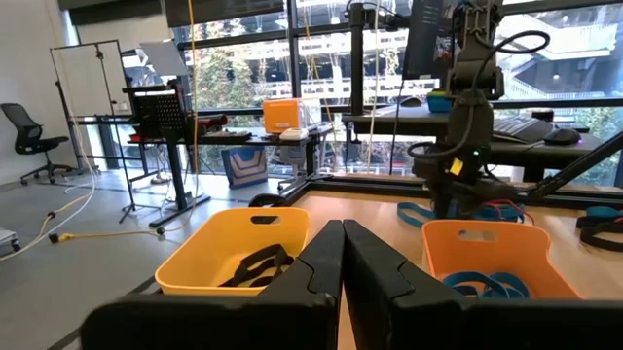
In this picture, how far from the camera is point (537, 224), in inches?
21.7in
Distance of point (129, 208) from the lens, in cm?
284.3cm
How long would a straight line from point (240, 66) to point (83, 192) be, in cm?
223.2cm
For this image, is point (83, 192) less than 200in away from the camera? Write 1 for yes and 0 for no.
1
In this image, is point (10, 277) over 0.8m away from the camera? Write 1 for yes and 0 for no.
1
